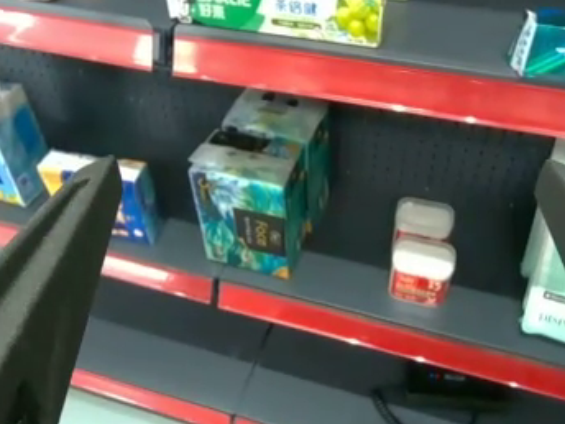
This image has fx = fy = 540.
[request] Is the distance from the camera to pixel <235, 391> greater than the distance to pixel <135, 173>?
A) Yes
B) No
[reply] A
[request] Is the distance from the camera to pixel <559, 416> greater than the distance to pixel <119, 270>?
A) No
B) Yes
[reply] B
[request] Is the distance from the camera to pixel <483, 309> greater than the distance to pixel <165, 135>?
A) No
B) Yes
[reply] A
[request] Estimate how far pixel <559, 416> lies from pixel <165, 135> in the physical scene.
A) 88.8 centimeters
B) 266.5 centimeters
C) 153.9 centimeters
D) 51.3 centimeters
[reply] A
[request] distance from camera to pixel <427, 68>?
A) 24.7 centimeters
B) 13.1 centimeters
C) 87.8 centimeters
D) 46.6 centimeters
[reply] D
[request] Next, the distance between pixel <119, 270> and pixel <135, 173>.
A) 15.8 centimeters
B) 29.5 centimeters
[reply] A
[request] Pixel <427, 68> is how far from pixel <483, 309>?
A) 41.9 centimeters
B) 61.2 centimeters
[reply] A
